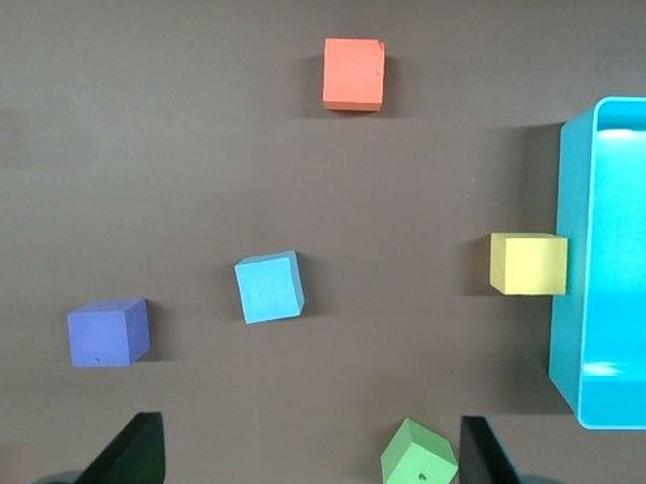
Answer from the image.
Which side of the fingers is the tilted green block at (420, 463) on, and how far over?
0.09 meters to the right.
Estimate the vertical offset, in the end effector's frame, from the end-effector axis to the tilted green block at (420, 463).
0.22 meters down.
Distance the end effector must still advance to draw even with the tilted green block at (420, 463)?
0.36 meters.
